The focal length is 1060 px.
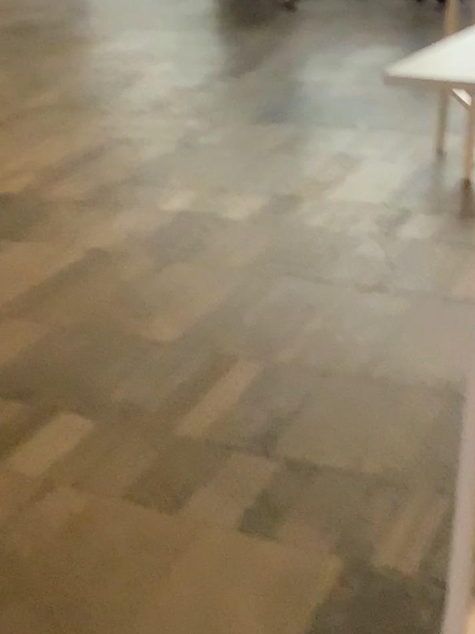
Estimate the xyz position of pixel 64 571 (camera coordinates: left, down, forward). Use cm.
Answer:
(38, 55, 231)

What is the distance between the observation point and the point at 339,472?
8.48 ft

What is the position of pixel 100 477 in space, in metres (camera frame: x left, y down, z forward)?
(0.34, 0.40, 2.64)

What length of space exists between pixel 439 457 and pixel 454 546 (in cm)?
40

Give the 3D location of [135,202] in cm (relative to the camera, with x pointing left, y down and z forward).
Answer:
(44, -49, 450)

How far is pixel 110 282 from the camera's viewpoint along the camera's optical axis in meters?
3.75

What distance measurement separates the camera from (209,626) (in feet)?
6.98

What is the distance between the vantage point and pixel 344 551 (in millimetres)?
2312

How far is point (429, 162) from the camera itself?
15.5ft

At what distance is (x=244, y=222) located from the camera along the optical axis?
4.20 meters

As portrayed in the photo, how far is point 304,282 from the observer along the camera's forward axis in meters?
3.63

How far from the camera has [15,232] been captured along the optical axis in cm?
425

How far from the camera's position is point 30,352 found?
3289mm
